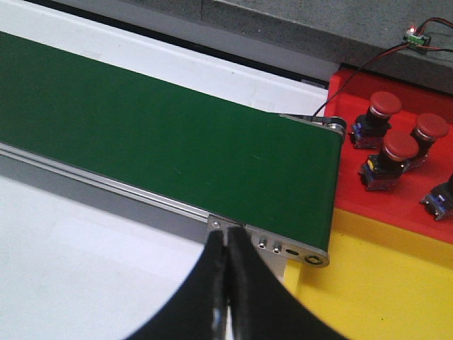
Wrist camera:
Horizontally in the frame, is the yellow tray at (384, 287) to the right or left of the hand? right
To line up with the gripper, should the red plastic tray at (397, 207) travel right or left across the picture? left
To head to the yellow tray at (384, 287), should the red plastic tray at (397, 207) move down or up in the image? down
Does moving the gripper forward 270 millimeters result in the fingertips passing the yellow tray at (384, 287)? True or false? true
